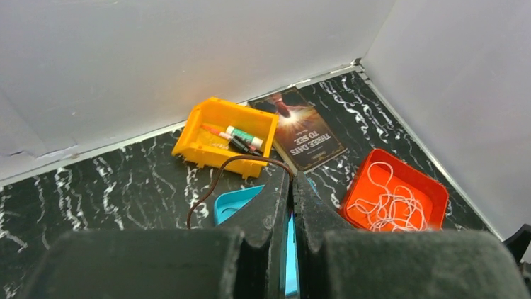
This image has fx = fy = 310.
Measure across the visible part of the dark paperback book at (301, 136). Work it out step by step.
Real span ≈ 20.9 cm
Endpoints: (270, 94), (322, 163)
Apparent span = √((322 − 270)² + (163 − 94)²) = 86 px
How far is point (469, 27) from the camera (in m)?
0.626
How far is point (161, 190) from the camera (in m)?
0.566
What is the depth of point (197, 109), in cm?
62.9
